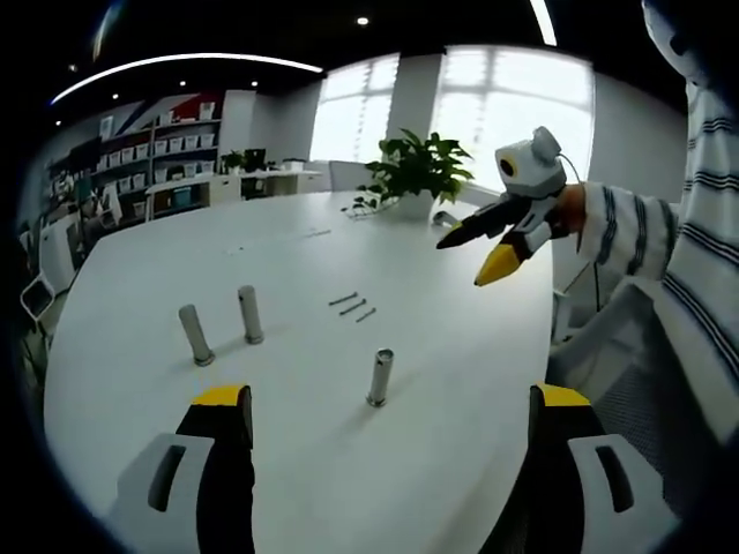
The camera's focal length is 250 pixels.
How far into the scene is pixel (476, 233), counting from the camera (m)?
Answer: 0.308 m from the camera.
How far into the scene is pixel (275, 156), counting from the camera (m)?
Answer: 4.534 m from the camera.
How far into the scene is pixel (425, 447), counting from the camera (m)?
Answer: 0.171 m from the camera.
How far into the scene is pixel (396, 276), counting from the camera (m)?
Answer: 0.452 m from the camera.
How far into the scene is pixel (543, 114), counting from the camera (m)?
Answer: 1.593 m from the camera.
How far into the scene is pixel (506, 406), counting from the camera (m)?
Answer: 0.214 m from the camera.
